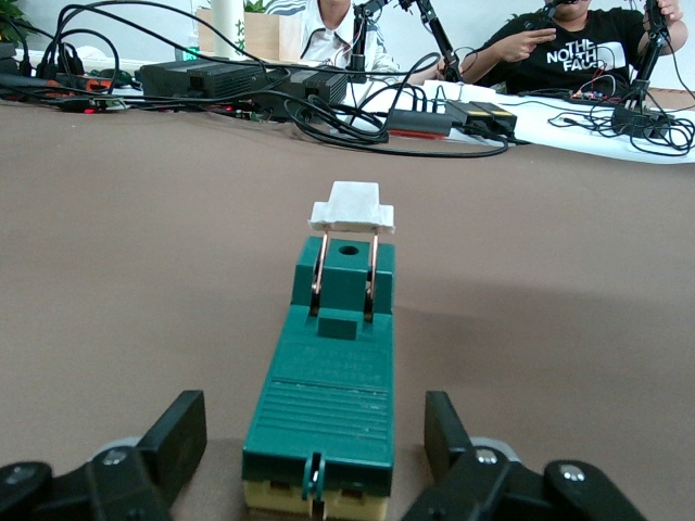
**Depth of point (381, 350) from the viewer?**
It's about 155 millimeters away.

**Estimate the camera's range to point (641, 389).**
It's 188 millimeters away.

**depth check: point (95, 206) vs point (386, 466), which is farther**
Point (95, 206), by depth.

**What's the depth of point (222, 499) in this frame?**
Its depth is about 133 millimeters.

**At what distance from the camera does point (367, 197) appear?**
Roughly 202 millimeters.

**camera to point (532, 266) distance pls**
Roughly 282 millimeters from the viewpoint.

